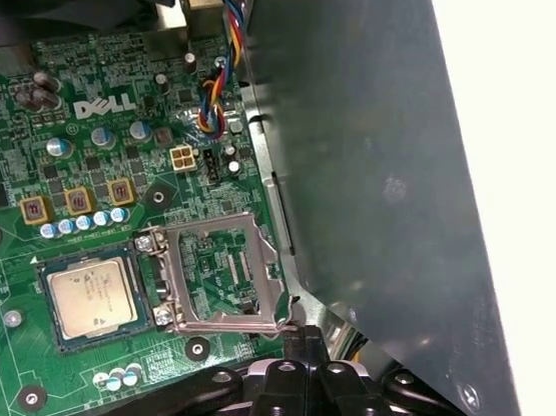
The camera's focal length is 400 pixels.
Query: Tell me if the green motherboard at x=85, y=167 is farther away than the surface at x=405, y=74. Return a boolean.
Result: true
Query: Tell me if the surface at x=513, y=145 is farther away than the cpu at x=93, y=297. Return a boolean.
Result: false
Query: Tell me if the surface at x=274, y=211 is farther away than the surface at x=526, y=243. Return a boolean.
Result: true
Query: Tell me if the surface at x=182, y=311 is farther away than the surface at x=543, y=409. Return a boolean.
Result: true
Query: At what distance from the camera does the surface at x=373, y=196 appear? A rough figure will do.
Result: 97 mm
